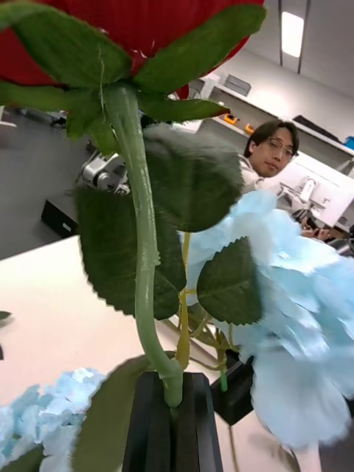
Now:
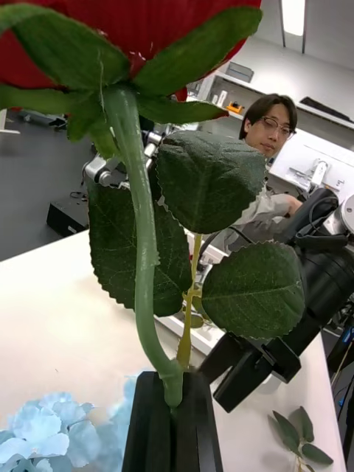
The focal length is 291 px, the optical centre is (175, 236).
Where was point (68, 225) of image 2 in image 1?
[62, 222]
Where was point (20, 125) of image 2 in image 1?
[16, 118]
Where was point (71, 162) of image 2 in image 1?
[67, 160]
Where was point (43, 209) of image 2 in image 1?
[39, 204]
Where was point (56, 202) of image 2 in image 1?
[52, 198]
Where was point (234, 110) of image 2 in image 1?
[230, 121]
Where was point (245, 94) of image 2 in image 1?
[241, 106]
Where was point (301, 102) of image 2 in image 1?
[293, 119]
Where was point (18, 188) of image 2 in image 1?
[13, 182]
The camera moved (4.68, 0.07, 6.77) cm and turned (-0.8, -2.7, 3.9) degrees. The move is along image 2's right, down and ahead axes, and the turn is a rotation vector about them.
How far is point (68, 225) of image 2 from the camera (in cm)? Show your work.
Match in image 1: (62, 222)
Lens distortion: small
Corrected for the turn = (62, 222) rotated by (0.8, 2.7, -3.9) degrees = (77, 225)
Parallax in x = 77 − 68 = 9 px, too small to triangulate
Estimated depth ≈ 212.7 cm
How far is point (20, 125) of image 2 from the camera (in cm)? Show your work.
Match in image 1: (16, 118)
Lens distortion: small
Corrected for the turn = (16, 118) rotated by (0.8, 2.7, -3.9) degrees = (25, 127)
Parallax in x = 25 − 20 = 5 px, too small to triangulate
Estimated depth ≈ 452.4 cm
